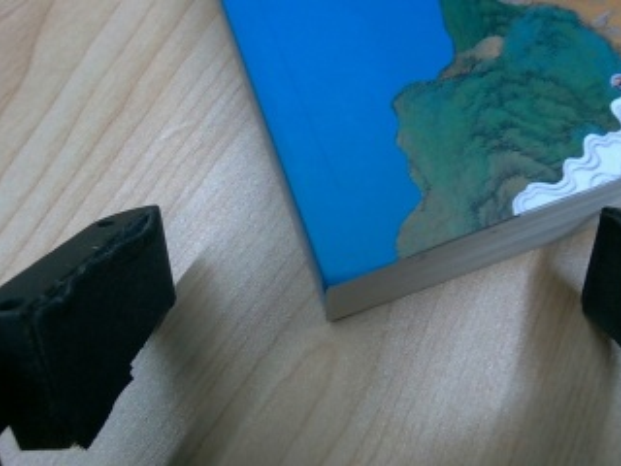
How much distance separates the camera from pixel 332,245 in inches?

2.7 inches

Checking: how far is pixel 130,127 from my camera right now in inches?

4.7 inches

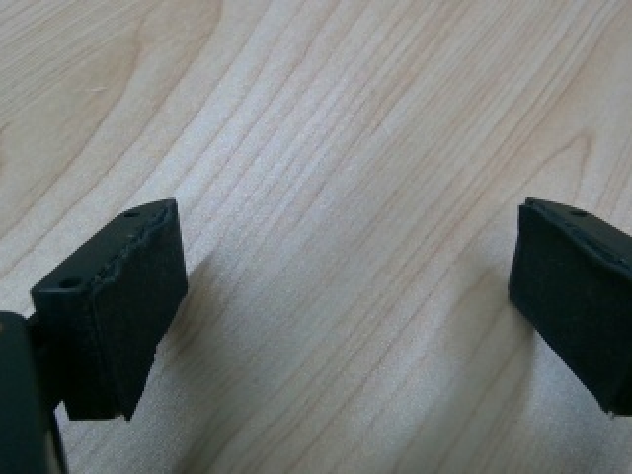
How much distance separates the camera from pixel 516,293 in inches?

3.9 inches

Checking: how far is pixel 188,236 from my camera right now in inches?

4.3 inches

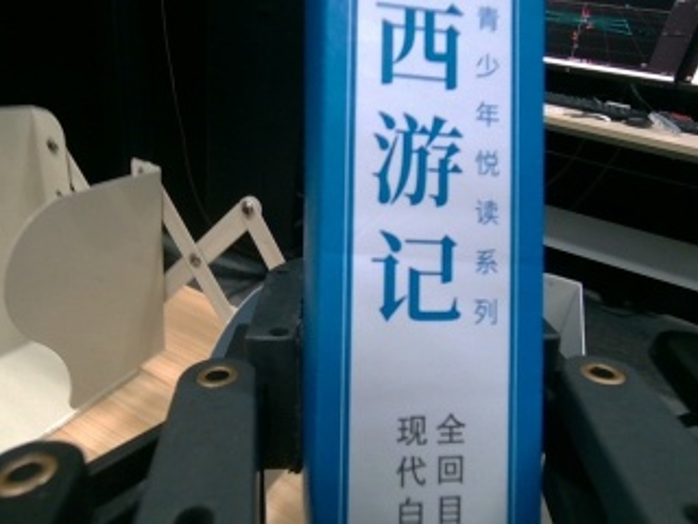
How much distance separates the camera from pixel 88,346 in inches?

10.9 inches

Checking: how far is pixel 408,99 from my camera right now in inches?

2.5 inches

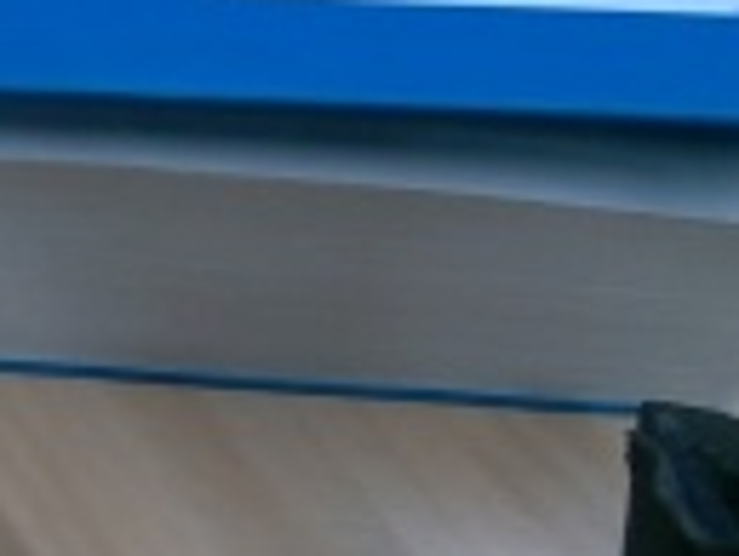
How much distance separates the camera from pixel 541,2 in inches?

4.3 inches

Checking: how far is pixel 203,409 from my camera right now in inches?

5.0 inches

